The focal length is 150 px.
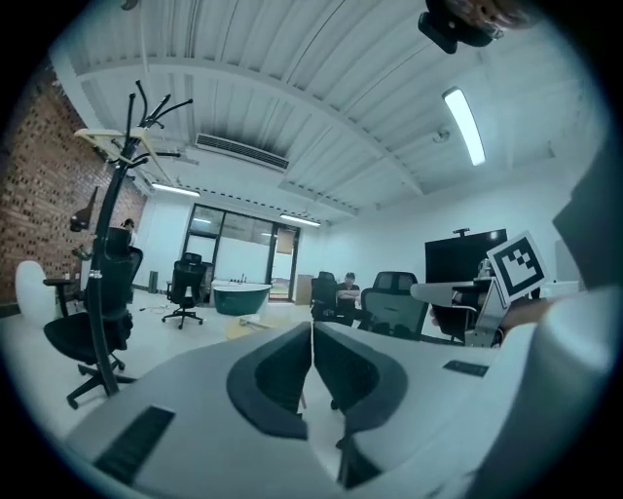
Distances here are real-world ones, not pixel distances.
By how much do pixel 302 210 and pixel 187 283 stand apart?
4.870 meters

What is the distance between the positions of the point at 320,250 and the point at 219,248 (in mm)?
4662

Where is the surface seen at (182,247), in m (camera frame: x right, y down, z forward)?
(-5.027, 0.004, 4.694)

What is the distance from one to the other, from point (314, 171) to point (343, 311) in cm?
354.7

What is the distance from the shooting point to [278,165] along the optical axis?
282.9 cm

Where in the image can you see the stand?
(100, 240)

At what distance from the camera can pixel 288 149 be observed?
2.917 metres

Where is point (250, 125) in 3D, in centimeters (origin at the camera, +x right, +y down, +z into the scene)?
(-117.1, -233.7, 224.9)

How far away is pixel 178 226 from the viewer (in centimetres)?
462.1

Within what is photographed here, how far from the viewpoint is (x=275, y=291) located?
21.815ft

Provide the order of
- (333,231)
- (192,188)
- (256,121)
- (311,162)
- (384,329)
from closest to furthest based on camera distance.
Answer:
(384,329) → (256,121) → (311,162) → (192,188) → (333,231)

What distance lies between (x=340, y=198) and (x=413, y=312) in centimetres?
432.2

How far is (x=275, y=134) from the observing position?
99.39 inches

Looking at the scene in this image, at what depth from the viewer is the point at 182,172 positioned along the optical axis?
3534 millimetres

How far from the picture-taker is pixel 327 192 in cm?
447.0

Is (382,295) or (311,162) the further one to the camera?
(311,162)

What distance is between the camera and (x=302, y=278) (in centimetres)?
669.5

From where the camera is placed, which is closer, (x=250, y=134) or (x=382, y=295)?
(x=382, y=295)
